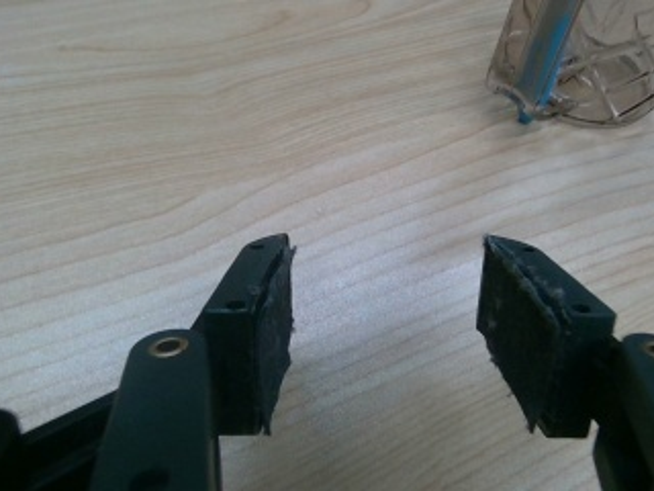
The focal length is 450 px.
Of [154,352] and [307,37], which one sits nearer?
[154,352]

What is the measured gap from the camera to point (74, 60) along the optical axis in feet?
0.598

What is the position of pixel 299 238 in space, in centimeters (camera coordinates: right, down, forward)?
(-0.9, -0.2, 14.1)

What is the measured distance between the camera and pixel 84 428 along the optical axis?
0.064 meters

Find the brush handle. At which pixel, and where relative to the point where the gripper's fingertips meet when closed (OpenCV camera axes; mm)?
[546,56], offset (58, -70, 29)

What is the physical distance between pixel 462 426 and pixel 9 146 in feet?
0.559

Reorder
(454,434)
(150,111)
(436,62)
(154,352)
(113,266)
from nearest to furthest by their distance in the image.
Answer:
(154,352) < (454,434) < (113,266) < (150,111) < (436,62)

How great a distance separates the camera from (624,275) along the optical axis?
0.455 ft

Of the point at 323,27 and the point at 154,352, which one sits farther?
the point at 323,27

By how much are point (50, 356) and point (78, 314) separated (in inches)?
0.50

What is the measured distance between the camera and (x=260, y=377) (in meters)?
0.076

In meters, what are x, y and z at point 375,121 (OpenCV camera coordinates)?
(0.019, -0.048, 0.171)

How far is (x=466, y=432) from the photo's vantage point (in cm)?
11.1

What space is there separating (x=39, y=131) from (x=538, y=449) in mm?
187

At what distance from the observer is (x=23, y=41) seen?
18.7 cm

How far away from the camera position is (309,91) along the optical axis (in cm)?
17.9

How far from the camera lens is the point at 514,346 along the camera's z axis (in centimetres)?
8.5

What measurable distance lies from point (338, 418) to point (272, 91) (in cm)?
12.7
